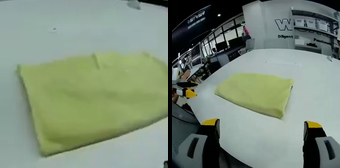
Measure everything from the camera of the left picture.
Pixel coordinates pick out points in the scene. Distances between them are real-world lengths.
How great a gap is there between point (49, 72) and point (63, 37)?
0.657 ft

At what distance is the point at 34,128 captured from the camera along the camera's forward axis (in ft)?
0.802

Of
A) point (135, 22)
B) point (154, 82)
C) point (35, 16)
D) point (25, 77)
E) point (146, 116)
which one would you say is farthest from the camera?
point (135, 22)

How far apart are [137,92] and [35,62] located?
23.3cm

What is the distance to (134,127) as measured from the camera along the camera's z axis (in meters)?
0.271

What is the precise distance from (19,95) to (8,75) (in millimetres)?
68

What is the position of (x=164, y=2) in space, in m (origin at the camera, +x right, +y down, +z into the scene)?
(0.811, -0.781, 1.452)

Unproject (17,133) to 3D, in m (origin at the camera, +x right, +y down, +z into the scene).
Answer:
(-0.094, 0.072, 0.232)

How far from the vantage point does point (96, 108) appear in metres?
0.293

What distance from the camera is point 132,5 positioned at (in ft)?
3.609

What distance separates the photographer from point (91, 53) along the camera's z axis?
0.442m

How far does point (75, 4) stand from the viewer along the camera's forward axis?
2.993 ft

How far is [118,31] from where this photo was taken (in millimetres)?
614

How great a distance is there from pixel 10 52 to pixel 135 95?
31.3 centimetres

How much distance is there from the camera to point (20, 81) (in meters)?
0.326

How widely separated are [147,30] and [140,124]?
1.769 ft

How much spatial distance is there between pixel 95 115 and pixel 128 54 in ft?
0.827

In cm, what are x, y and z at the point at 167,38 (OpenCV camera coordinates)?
(36.0, -19.1, 66.5)

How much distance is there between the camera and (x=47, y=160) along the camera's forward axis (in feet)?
0.682

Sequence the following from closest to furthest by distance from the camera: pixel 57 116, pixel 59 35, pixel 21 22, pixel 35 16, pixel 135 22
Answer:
1. pixel 57 116
2. pixel 59 35
3. pixel 21 22
4. pixel 35 16
5. pixel 135 22

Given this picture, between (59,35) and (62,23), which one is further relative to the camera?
(62,23)

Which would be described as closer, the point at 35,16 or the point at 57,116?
the point at 57,116

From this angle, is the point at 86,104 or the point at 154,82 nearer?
the point at 86,104
